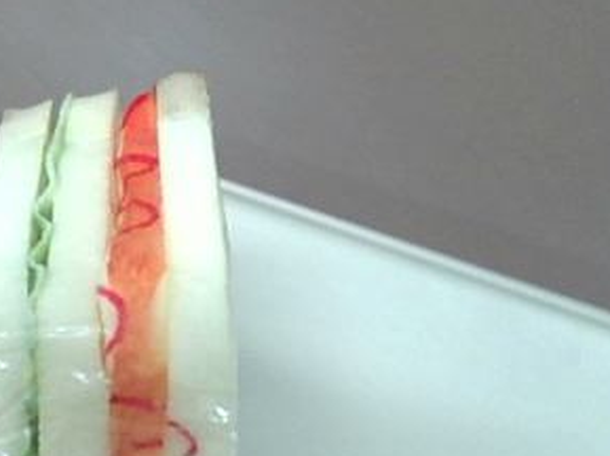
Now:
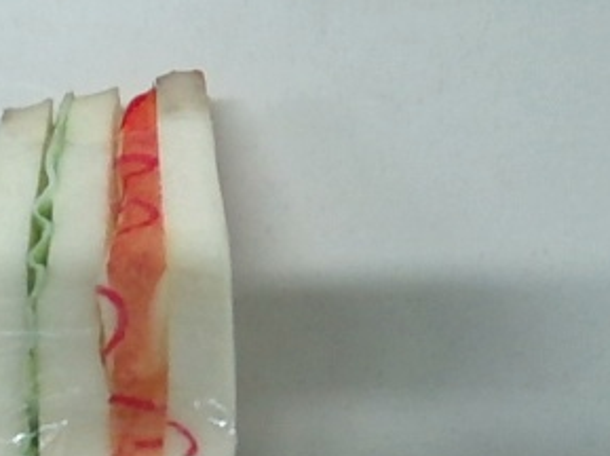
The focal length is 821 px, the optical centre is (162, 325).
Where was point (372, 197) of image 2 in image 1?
out of view
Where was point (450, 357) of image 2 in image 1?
out of view
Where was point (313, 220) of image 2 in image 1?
out of view
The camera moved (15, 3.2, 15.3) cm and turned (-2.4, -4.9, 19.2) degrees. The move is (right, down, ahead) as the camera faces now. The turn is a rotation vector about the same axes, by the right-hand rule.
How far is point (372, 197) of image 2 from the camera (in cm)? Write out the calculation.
Same point in image 1: out of view, so can't triangulate
Depth by eye ≈ 20.8 cm
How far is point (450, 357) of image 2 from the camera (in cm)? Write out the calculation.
Same point in image 1: out of view, so can't triangulate
Depth by eye ≈ 21.6 cm
